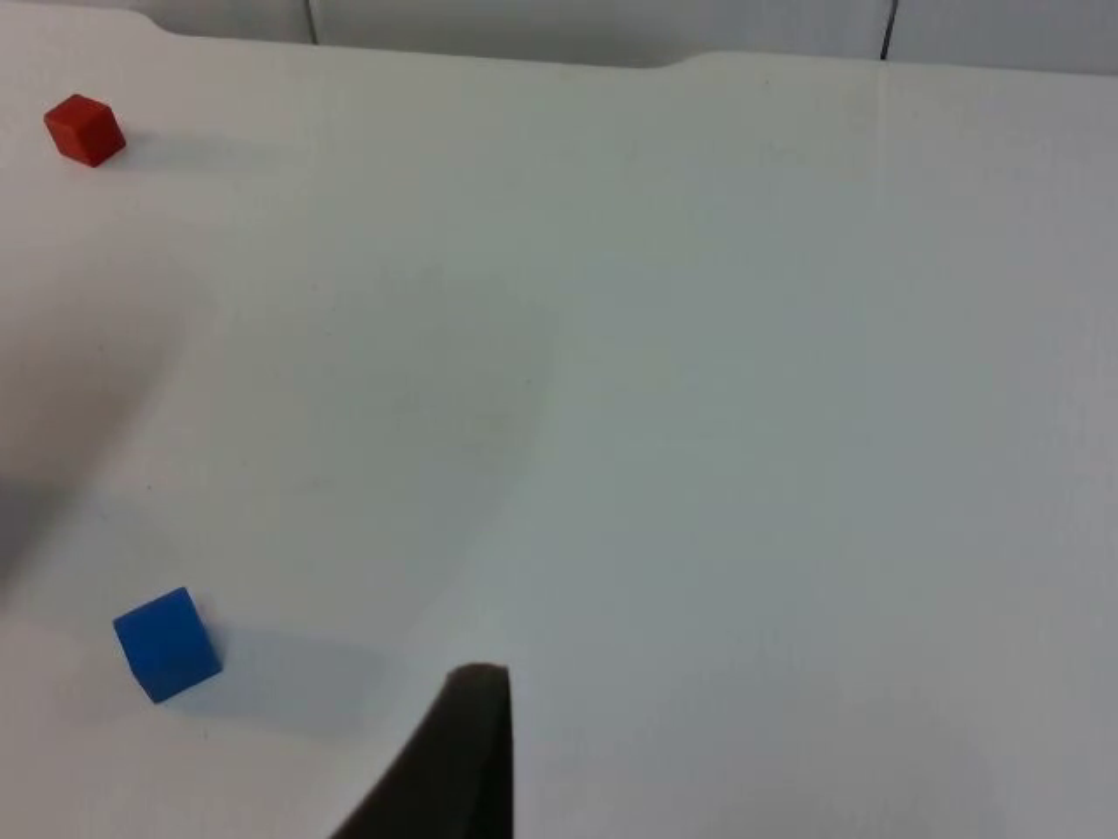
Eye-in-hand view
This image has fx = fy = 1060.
If this photo were converted to a disparity image with closer points shown lighter, which would be darker, the small blue block seen at x=168, y=651 or the small red block seen at x=82, y=126?
the small red block

Gust hitting the small blue block seen at x=168, y=651 on its outward-facing side: would it move left or right in the photo?
right

